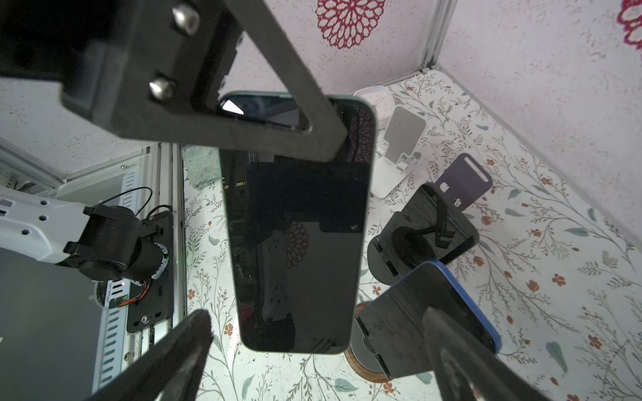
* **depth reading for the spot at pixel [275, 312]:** 135 millimeters
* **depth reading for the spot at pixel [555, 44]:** 393 millimeters
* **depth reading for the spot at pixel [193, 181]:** 500 millimeters
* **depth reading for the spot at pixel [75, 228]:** 275 millimeters
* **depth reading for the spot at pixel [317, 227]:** 113 millimeters
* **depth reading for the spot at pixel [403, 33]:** 589 millimeters
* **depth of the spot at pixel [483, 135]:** 489 millimeters
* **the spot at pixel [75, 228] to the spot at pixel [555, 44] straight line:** 780 millimeters
